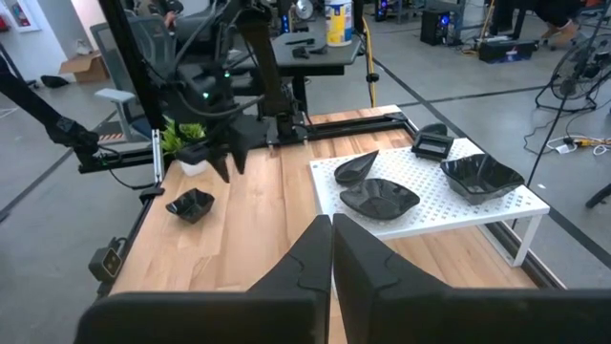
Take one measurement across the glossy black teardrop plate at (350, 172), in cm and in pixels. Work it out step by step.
Real size ≈ 7.6 cm
Opposite edges: (335, 179), (374, 162)
Size in the image = √((374 − 335)² + (179 − 162)²) = 43 px
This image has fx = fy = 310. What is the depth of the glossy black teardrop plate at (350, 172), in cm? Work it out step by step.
Depth = focal length × real size ÷ size in the image = 310 × 7.6 ÷ 43 = 54.8 cm
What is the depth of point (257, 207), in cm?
71.0
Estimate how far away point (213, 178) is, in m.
0.826
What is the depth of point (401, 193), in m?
0.445
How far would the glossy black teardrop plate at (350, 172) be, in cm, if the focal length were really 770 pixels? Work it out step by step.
Depth = focal length × real size ÷ size in the image = 770 × 7.6 ÷ 43 = 136.1 cm
